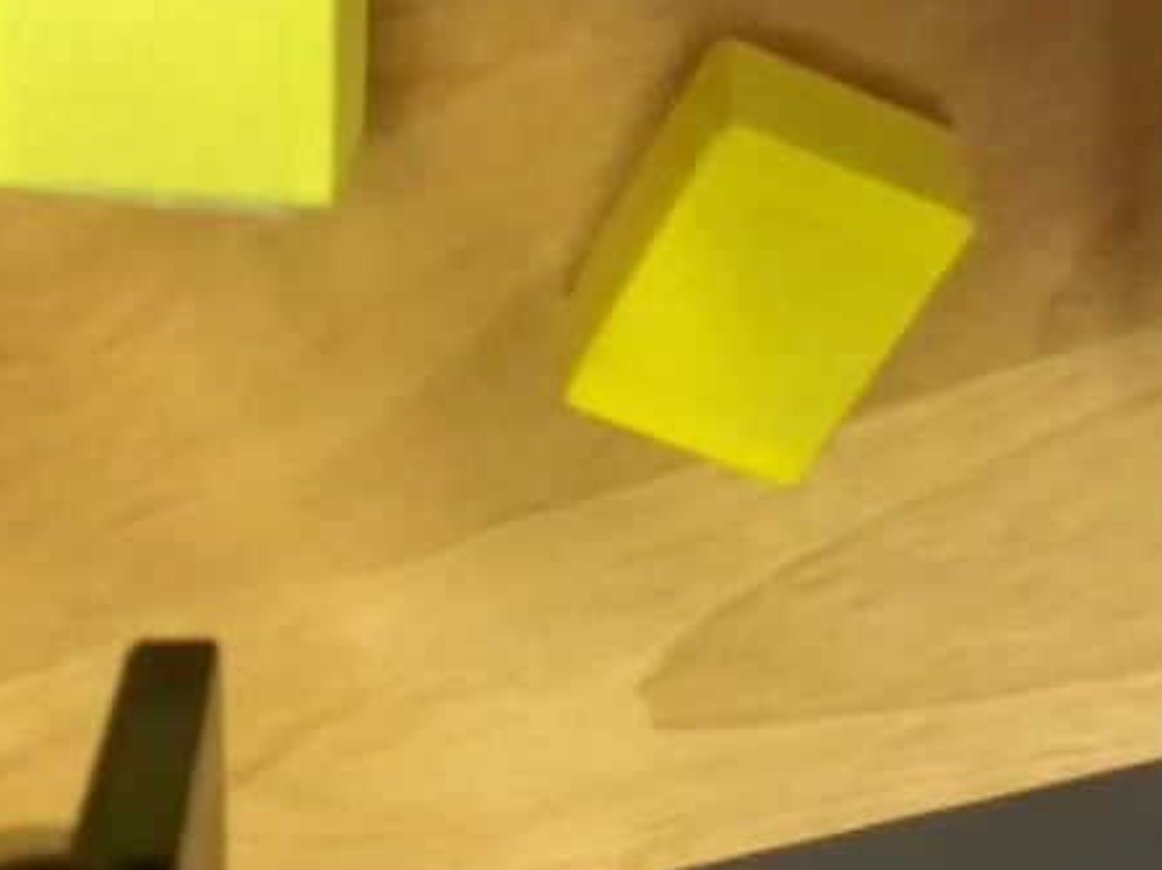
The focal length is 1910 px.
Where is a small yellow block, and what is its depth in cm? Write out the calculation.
Location: (790, 220)
Edges: (662, 442), (866, 94)
Span in the image = √((866 − 662)² + (442 − 94)²) = 403 px
Real span ≈ 4.0 cm
Distance = focal length × real span ÷ span in the image = 1910 × 4.0 ÷ 403 = 19.0 cm
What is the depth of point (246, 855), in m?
0.287
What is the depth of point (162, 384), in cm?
22.8
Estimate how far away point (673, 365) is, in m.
0.196
